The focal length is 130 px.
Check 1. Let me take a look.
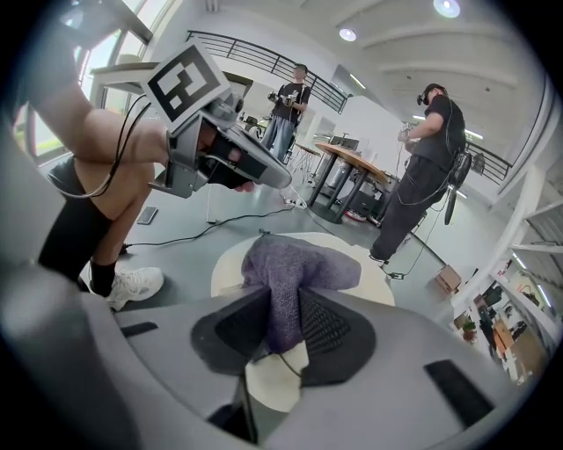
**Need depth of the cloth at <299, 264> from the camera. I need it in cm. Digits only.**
11.0

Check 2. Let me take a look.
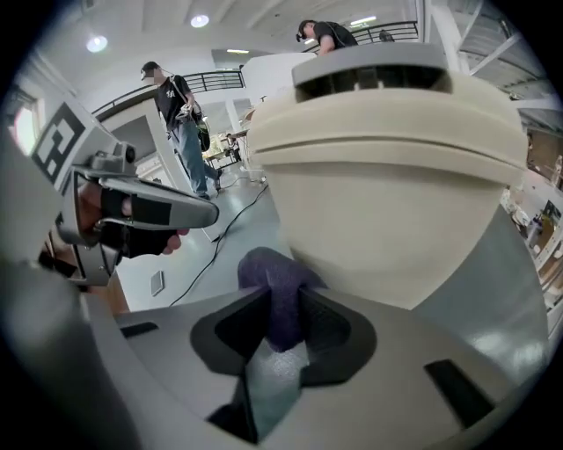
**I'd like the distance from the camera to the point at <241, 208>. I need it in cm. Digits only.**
97.0

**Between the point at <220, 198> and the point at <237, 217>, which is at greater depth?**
point at <220, 198>

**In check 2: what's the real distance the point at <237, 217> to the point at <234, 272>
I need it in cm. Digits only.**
44.7

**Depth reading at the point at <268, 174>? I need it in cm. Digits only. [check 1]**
15.4

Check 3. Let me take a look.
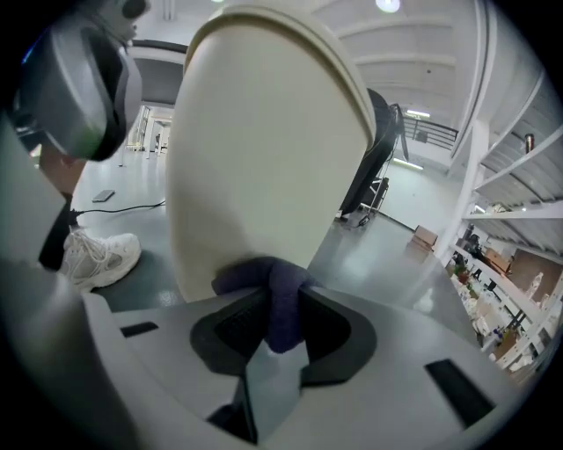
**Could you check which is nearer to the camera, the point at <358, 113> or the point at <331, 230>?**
point at <358, 113>

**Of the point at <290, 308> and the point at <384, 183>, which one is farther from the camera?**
point at <384, 183>

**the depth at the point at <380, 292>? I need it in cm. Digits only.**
43.1

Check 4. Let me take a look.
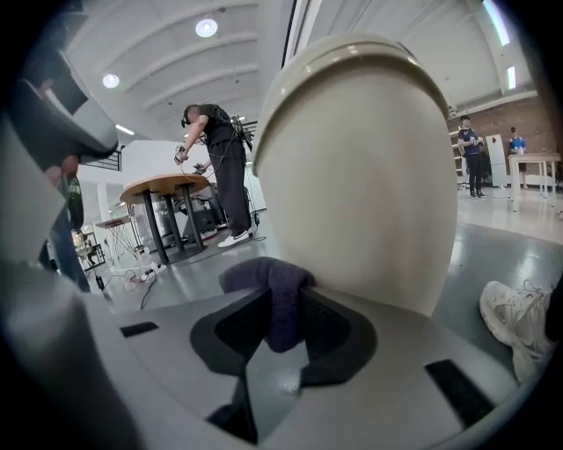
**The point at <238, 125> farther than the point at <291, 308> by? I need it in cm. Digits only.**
103.2

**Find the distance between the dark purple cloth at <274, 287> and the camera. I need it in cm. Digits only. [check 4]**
10.0

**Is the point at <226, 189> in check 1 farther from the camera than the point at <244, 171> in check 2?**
no

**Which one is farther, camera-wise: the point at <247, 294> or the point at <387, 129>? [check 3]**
point at <387, 129>

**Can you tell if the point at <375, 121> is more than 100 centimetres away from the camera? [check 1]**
yes

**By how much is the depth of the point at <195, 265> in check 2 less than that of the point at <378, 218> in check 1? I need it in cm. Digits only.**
173.3

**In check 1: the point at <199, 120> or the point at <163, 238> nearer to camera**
point at <199, 120>

